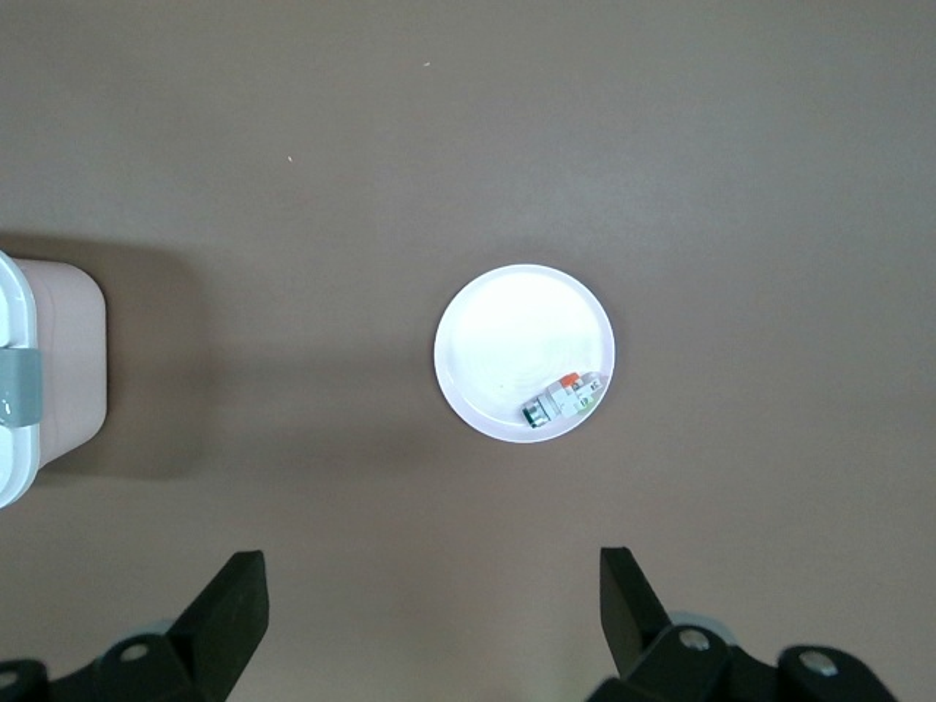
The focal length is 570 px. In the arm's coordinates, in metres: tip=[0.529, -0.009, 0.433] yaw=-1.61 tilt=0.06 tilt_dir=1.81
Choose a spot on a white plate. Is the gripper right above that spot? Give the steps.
White plate: at (497, 342)
Where the gripper would land: (480, 355)
Error right in the picture ≈ 0.019 m
Error up in the picture ≈ 0.013 m
Picture right, in the arm's axes = (cos(yaw), sin(yaw)) = (cos(-1.61), sin(-1.61)) = (-0.039, -0.999)
Picture up, in the arm's axes = (-sin(yaw), cos(yaw)) = (0.999, -0.039)
Move = error right × picture right + error up × picture up = 0.019 × (-0.039, -0.999) + 0.013 × (0.999, -0.039) = (0.012, -0.019) m
Target = tip + move = (0.529, -0.009) + (0.012, -0.019) = (0.541, -0.028) m
Length of the move = √(0.012² + (-0.019)²) = 0.022 m
Lined up (within 0.02 m)? 0.022 ≥ 0.02, so no
